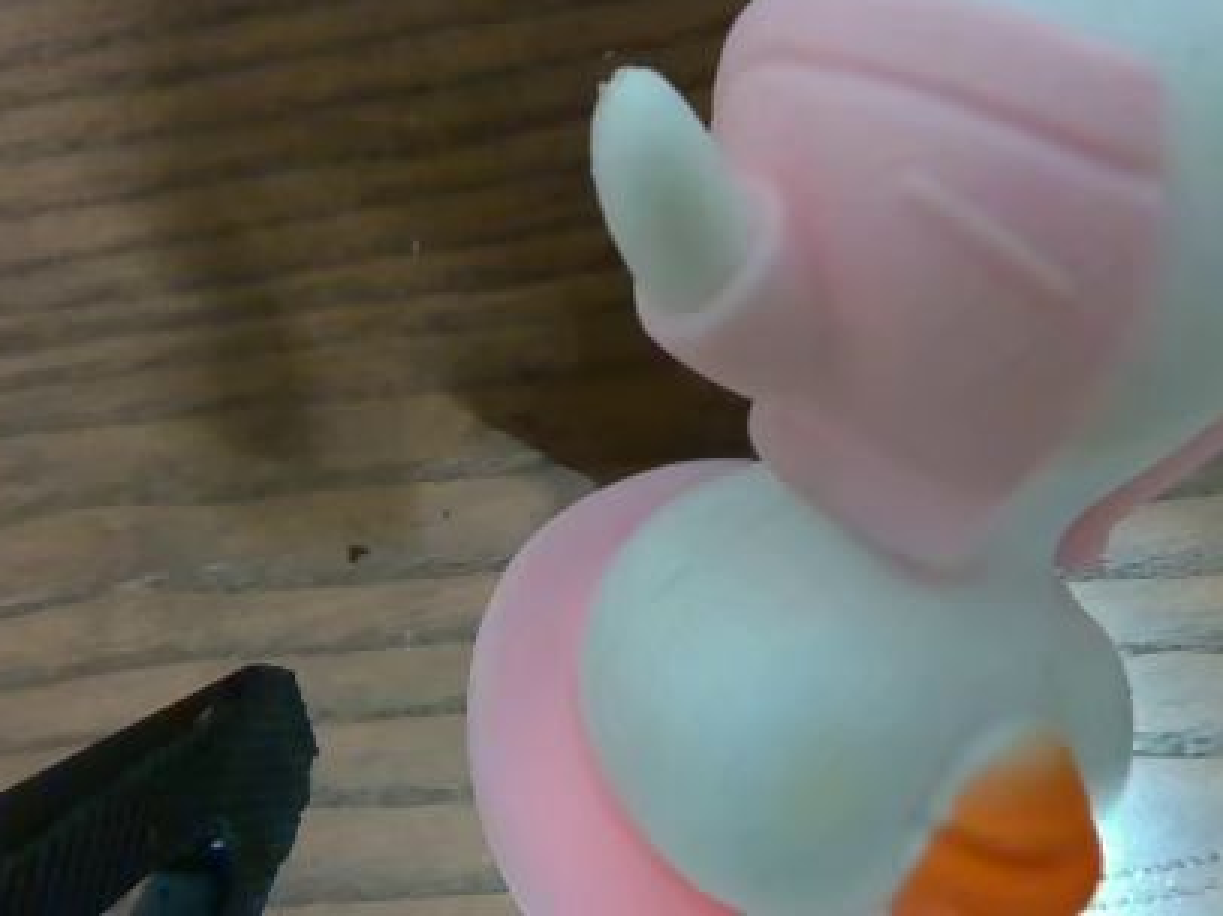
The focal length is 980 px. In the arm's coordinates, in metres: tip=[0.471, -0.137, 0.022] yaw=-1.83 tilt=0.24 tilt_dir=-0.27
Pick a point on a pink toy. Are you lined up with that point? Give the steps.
Pink toy: pixel (1004, 242)
Spot straight below the gripper: (744, 722)
Offset right in the picture ~ 0.017 m
Offset up in the picture ~ 0.049 m
Picture right, in the arm's axes = (cos(yaw), sin(yaw)) = (cos(-1.83), sin(-1.83)) = (-0.256, -0.967)
Picture up, in the arm's axes = (-sin(yaw), cos(yaw)) = (0.967, -0.256)
Move = offset right * picture right + offset up * picture up = 0.017 * (-0.256, -0.967) + 0.049 * (0.967, -0.256) = (0.043, -0.029) m
Goal = tip + move = (0.471, -0.137) + (0.043, -0.029) = (0.514, -0.166) m
Length of the move = sqrt(0.043**2 + (-0.029)**2) = 0.052 m
Lined up (within 0.02 m)? 0.052 >= 0.02, so no
